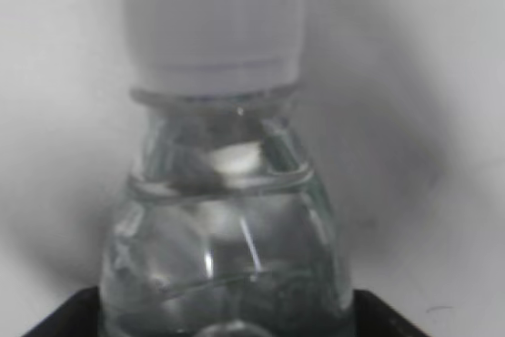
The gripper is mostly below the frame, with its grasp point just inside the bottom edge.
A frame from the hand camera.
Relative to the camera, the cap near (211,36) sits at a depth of 0.111 m.
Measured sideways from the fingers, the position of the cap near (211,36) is 0.003 m to the left.
